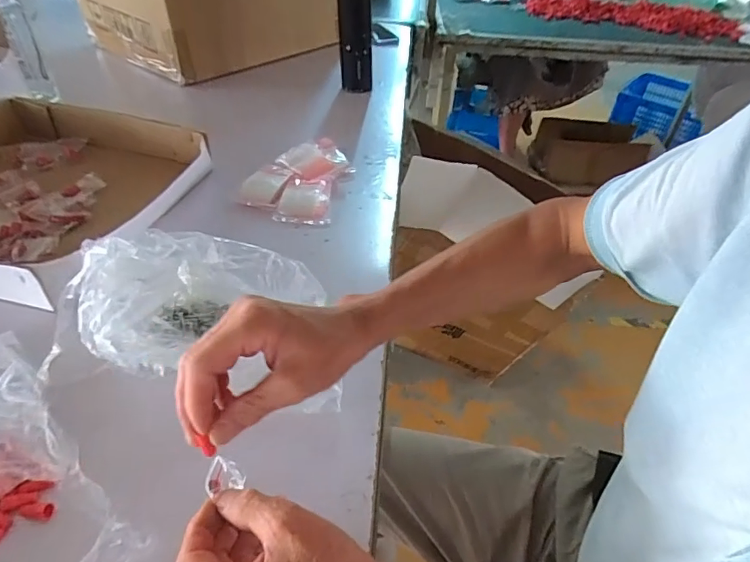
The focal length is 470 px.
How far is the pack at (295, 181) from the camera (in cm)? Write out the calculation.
Edge pixels: (240, 201), (349, 164)
True size: about 17.7 cm
Apparent size = sqrt((349 - 240)^2 + (201 - 164)^2) = 115 px
Depth = focal length * true size / apparent size = 470 * 17.7 / 115 = 72.3 cm
